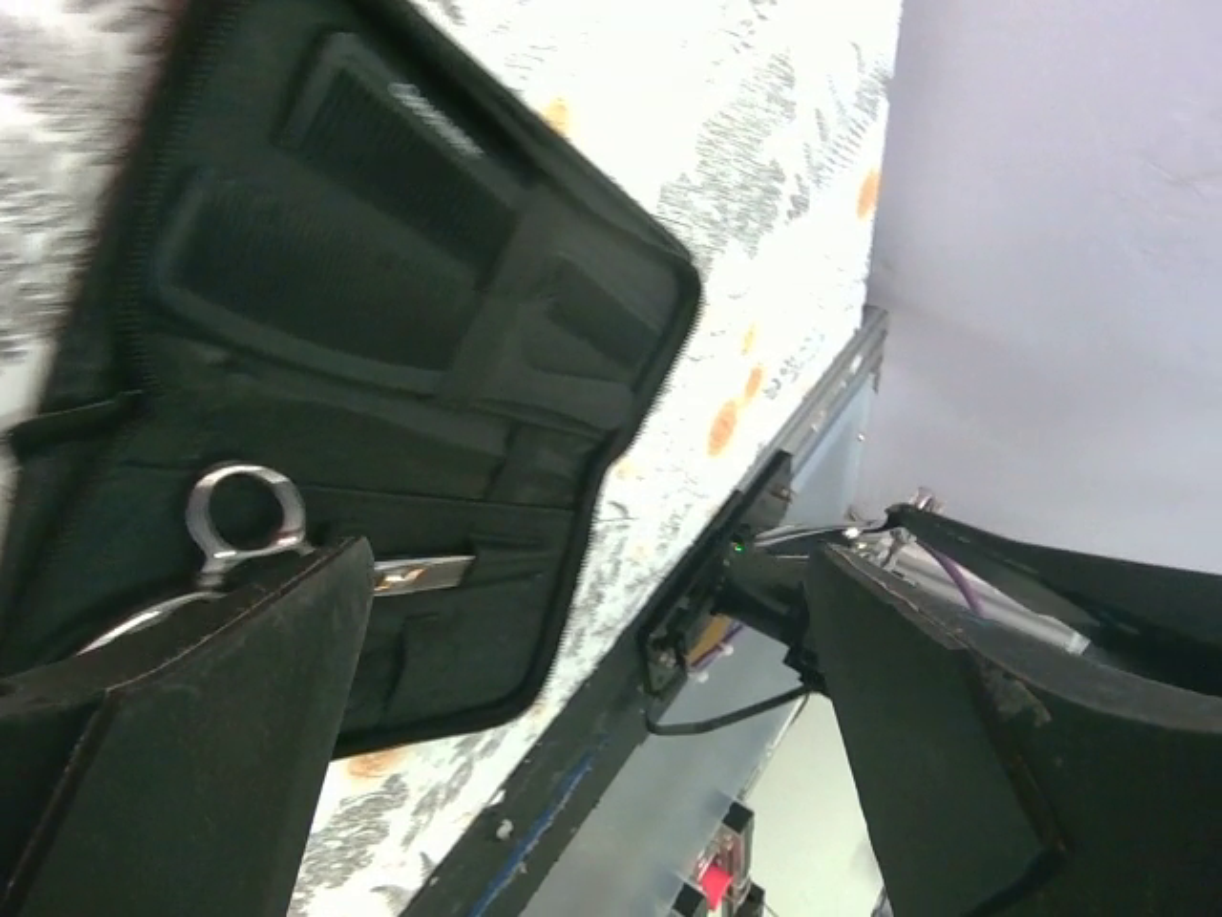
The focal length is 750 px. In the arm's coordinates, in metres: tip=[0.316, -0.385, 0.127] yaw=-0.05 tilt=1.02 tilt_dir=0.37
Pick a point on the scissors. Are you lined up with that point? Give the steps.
Scissors: pixel (409, 574)
Where the gripper would land if lowered vertically: (301, 435)
Offset right in the image ≈ 0.029 m
Offset up in the image ≈ -0.065 m
Image right, in the arm's axes = (cos(yaw), sin(yaw)) = (cos(-0.05), sin(-0.05)) = (0.999, -0.050)
Image up, in the arm's axes = (-sin(yaw), cos(yaw)) = (0.050, 0.999)
Move = offset right · image right + offset up · image up = 0.029 · (0.999, -0.050) + (-0.065) · (0.050, 0.999) = (0.026, -0.066) m
Target = tip + move = (0.316, -0.385) + (0.026, -0.066) = (0.342, -0.451) m
Length of the move = √(0.026² + (-0.066)²) = 0.071 m
Lined up (within 0.02 m)? 0.071 ≥ 0.02, so no
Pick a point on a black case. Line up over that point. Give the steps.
Black case: pixel (363, 285)
Where the gripper would land if lowered vertically: (301, 435)
Offset right in the image ≈ 0.019 m
Offset up in the image ≈ 0.036 m
Image right, in the arm's axes = (cos(yaw), sin(yaw)) = (cos(-0.05), sin(-0.05)) = (0.999, -0.050)
Image up, in the arm's axes = (-sin(yaw), cos(yaw)) = (0.050, 0.999)
Move = offset right · image right + offset up · image up = 0.019 · (0.999, -0.050) + 0.036 · (0.050, 0.999) = (0.021, 0.035) m
Target = tip + move = (0.316, -0.385) + (0.021, 0.035) = (0.337, -0.350) m
Length of the move = √(0.021² + 0.035²) = 0.041 m
Lined up already (within 0.02 m)? 0.041 ≥ 0.02, so no
